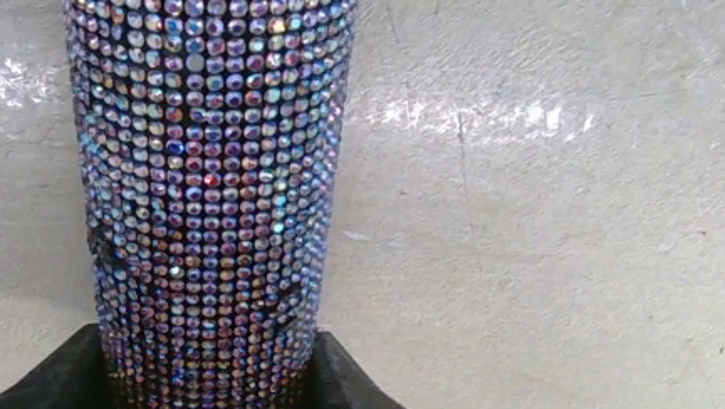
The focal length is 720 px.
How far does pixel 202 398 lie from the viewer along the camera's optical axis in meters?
0.111

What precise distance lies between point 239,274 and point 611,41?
0.266 feet

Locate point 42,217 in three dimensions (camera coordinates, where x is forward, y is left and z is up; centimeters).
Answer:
(13.5, 6.3, -0.2)

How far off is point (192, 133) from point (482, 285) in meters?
0.092

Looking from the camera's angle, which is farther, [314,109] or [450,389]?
[450,389]

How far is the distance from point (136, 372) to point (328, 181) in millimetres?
42

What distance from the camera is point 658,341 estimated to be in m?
0.182

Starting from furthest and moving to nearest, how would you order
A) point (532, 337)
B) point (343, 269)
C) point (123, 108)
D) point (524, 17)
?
point (532, 337)
point (343, 269)
point (524, 17)
point (123, 108)

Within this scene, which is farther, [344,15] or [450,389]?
[450,389]

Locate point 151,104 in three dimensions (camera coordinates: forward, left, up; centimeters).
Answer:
(8.7, 2.6, 1.2)

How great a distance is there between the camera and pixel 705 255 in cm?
16.9

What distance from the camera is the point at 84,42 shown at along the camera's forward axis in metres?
0.087

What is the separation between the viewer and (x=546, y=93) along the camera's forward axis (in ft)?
0.461

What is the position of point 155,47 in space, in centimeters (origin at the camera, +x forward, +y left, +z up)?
(8.3, 2.5, 1.9)

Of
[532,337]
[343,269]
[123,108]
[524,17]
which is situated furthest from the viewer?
[532,337]

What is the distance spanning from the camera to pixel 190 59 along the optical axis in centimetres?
8.4

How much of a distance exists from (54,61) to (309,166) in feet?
0.176

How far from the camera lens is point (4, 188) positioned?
0.130 metres

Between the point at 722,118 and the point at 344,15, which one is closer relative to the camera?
the point at 344,15

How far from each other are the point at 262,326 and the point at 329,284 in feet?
0.161

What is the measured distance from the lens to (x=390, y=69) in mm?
132

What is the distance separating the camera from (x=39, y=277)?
142 mm

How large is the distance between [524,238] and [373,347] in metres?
0.042
